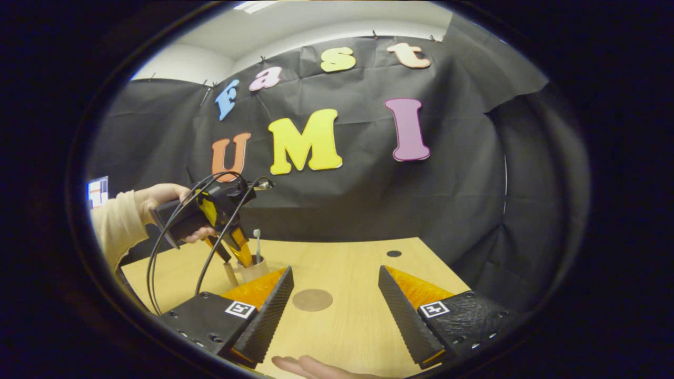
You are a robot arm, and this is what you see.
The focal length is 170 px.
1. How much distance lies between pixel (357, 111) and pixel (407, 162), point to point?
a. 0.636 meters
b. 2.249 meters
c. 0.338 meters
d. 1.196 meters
c
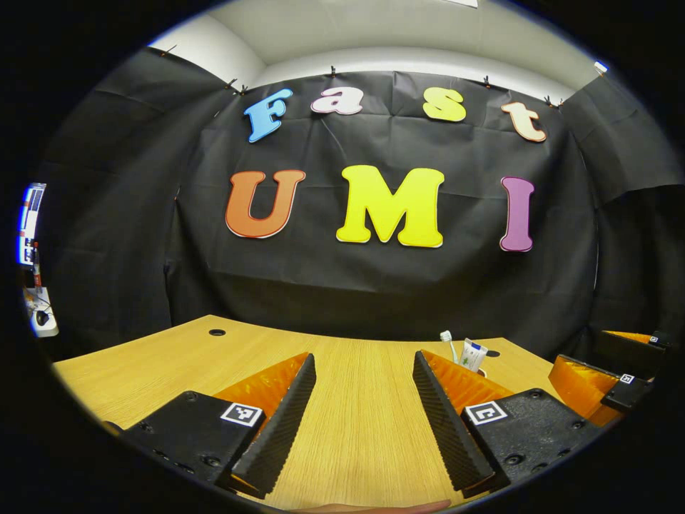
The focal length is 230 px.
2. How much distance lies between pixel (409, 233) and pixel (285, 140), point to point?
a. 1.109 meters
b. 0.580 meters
b
